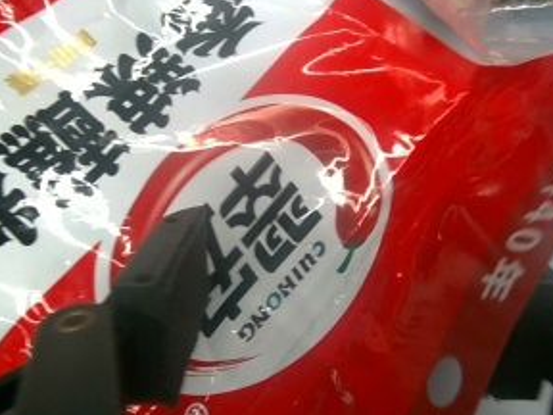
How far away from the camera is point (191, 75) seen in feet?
0.40

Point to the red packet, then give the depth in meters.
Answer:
(277,170), 0.112 meters

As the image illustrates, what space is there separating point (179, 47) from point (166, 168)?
38mm

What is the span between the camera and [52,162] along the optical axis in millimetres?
108

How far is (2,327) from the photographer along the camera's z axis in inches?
3.74

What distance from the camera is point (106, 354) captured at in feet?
0.19

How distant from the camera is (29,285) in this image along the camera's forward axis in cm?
10.0

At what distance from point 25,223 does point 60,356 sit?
5.8cm

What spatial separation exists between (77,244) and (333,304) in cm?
6.6

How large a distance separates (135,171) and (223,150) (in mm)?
24

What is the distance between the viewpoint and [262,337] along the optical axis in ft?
0.33

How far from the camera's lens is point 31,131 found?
108mm

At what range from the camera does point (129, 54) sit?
0.392ft

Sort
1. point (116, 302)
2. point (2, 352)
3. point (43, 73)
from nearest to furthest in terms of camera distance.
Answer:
point (116, 302) < point (2, 352) < point (43, 73)

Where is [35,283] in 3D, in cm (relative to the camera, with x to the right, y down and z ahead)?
(-5.8, 1.8, 10.0)

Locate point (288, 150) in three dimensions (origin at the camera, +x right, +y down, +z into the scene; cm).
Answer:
(0.3, -1.5, 11.4)

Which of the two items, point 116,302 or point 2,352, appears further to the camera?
point 2,352

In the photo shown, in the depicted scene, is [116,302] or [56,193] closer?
[116,302]
